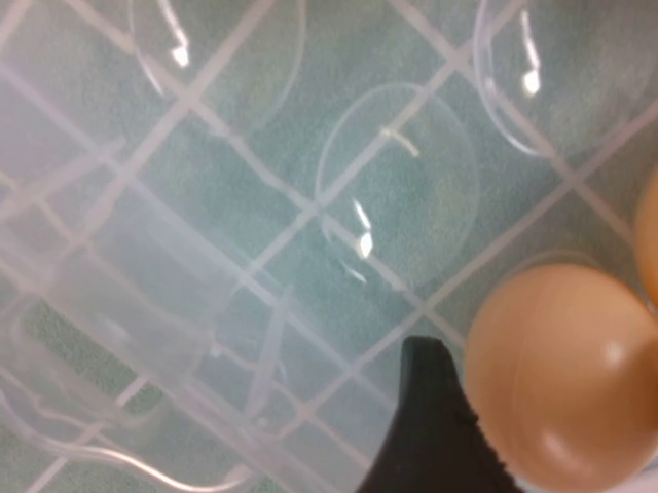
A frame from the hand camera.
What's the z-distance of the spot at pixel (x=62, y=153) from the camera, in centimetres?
15.7cm, roughly.
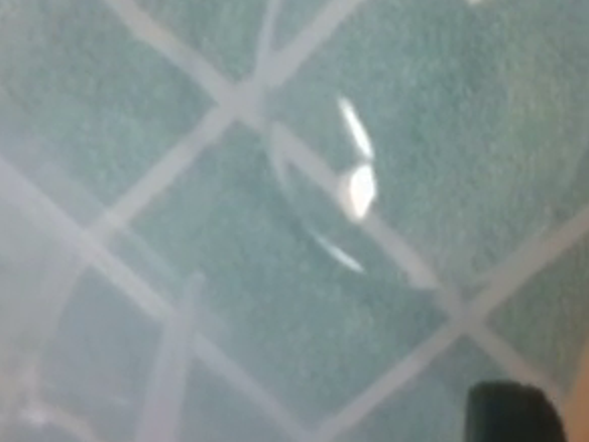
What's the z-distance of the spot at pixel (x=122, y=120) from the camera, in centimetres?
14.5cm, roughly.
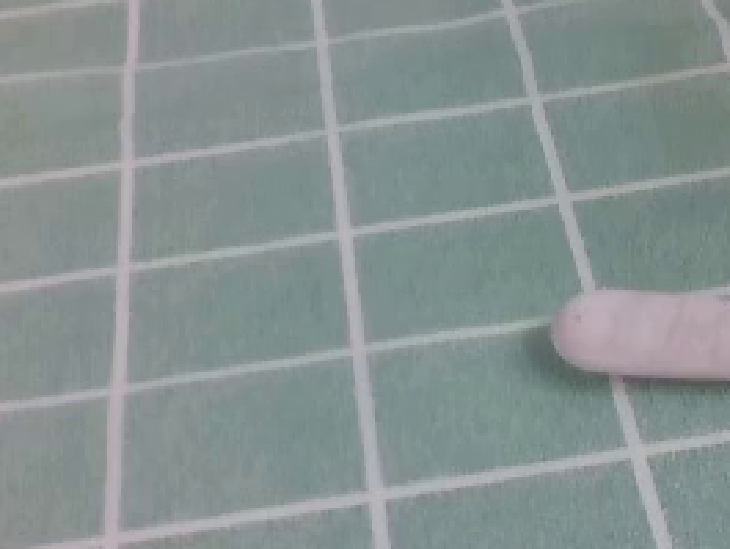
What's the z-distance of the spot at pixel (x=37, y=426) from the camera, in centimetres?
33.8cm, roughly.
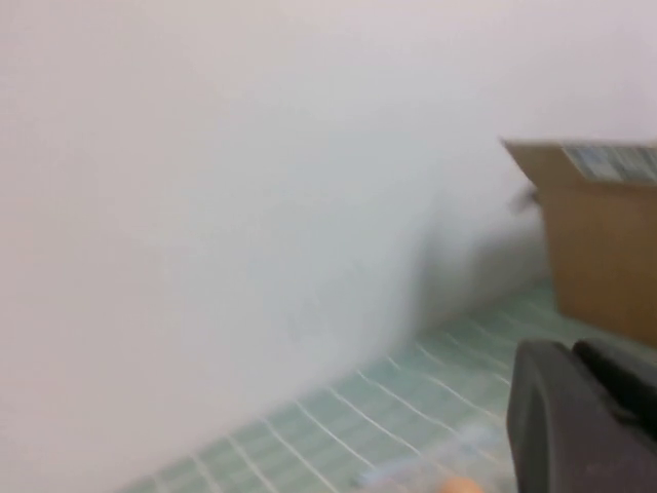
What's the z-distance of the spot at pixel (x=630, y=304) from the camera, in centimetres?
63.4cm, roughly.
